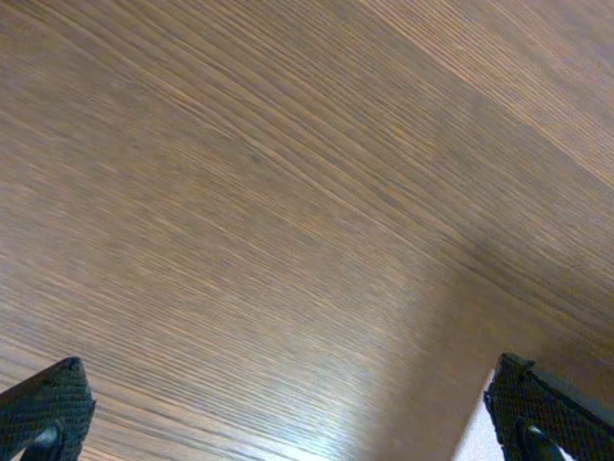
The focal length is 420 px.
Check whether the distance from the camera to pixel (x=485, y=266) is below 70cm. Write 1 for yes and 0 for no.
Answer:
1
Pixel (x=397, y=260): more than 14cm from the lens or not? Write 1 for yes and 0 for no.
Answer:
1
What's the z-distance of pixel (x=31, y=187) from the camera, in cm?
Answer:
Roughly 19.9cm.
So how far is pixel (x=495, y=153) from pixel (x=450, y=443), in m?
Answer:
0.188m or so.
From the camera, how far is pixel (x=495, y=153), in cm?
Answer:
The camera is 26.6cm from pixel (x=495, y=153).
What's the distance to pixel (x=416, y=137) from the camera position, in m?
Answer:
0.251m or so.
